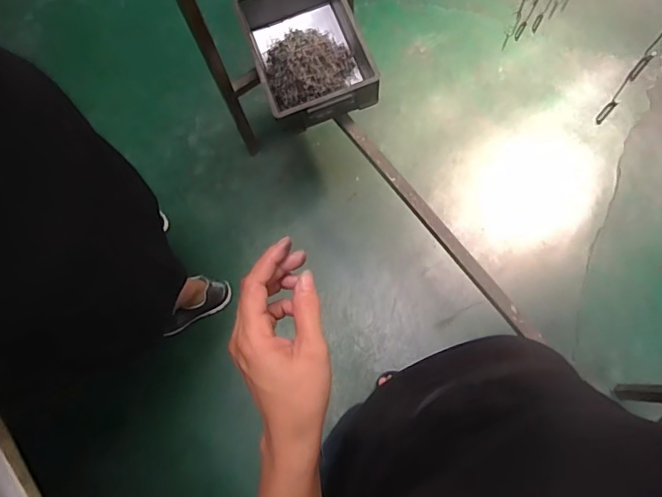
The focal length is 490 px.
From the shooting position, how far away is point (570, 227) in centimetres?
140.4

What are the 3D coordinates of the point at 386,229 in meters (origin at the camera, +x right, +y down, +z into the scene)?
(0.162, -0.055, 1.410)

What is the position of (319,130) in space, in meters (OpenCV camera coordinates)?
(-0.036, -0.370, 1.506)

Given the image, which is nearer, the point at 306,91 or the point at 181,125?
the point at 306,91

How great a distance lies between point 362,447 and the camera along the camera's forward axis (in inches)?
19.18

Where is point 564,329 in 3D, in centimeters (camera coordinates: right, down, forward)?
(63.2, 22.0, 131.7)

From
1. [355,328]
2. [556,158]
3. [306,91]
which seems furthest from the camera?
[556,158]

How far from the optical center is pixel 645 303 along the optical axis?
4.292 ft

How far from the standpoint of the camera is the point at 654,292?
4.289 ft

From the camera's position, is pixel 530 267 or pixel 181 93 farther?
pixel 181 93

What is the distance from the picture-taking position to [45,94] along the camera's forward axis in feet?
2.251

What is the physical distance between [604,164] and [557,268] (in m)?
0.385

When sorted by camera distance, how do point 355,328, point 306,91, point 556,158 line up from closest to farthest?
1. point 306,91
2. point 355,328
3. point 556,158

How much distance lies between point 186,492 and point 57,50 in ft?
4.645

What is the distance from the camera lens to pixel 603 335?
131.1 centimetres

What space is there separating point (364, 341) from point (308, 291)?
1.009 m

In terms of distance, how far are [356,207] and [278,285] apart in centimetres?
108.2

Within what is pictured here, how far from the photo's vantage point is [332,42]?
110.6 cm

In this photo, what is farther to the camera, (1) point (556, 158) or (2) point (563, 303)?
(1) point (556, 158)

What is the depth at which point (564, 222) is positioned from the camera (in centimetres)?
141.1

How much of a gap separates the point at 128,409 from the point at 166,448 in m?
0.208

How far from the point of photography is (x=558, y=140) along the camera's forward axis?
58.42 inches

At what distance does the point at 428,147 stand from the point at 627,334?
753 millimetres
